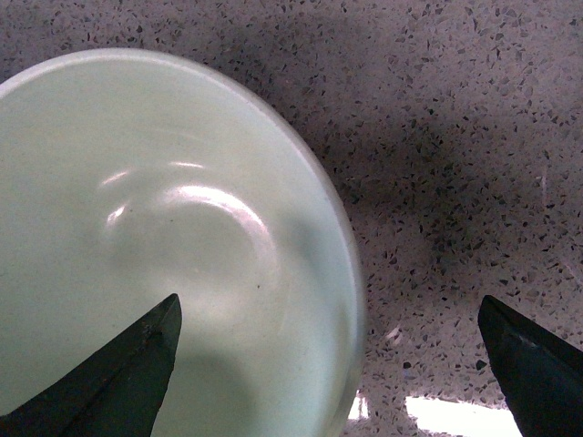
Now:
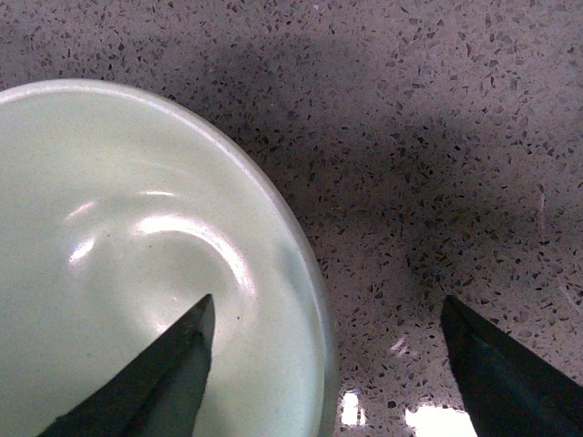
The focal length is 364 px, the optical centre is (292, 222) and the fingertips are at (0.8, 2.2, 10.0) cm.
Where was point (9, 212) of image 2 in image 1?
[39, 187]
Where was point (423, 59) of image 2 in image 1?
[431, 34]
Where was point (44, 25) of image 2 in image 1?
[63, 10]
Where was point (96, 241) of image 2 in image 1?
[119, 216]
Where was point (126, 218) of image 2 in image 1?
[148, 192]
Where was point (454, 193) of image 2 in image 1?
[463, 161]
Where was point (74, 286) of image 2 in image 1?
[99, 260]
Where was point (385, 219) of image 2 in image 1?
[398, 188]
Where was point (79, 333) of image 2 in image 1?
[105, 305]
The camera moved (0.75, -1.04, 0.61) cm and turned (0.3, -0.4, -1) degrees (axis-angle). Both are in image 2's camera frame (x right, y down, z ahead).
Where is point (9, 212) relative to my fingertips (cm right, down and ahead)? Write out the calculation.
In image 1: (39, 187)
Lens distortion: small
With the camera's turn undone = (39, 187) rotated by (-0.3, 0.4, 1) degrees = (44, 185)
Disparity in x = 44 − 9 = 35 px
Pixels from centre = 44 − 292 = -248 px
Depth = (focal length × move right − pixels from centre × move ahead) / disparity = (364 × 0.75 − (-248) × 0.61) / 35 = (273 − (-151.28)) / 35 = 424.28 / 35 = 12.1 cm
Right of the camera = (x − centre x) × depth / focal length = (9 − 292) × 12.1 / 364 = -9.4 cm
Down from the camera = (y − centre y) × depth / focal length = (212 − 222) × 12.1 / 364 = -0.3 cm
Offset = (right, down, depth) − fingertips = (-9.4, -0.3, 12.1) − (0.8, 2.2, 10.0) = (-10.2, -2.5, 2.1) cm
Would closing now pinch that exact spot? no
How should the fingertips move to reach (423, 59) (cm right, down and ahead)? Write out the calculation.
In image 1: (431, 34)
Lens distortion: small
With the camera's turn undone = (431, 34) rotated by (-0.3, 0.4, 1) degrees = (437, 38)
Disparity in y = 38 − 59 = -21 px
Pixels from centre = 38 − 222 = -184 px
Depth = (focal length × move down − pixels from centre × move ahead) / disparity = (364 × (-1.04) − (-184) × 0.61) / (-21) = (-378.56 − (-112.24)) / (-21) = -266.32 / (-21) = 12.7 cm
Right of the camera = (x − centre x) × depth / focal length = (423 − 292) × 12.7 / 364 = 4.6 cm
Down from the camera = (y − centre y) × depth / focal length = (59 − 222) × 12.7 / 364 = -5.7 cm
Offset = (right, down, depth) − fingertips = (4.6, -5.7, 12.7) − (0.8, 2.2, 10.0) = (3.8, -7.9, 2.7) cm
Would closing now pinch that exact spot? no
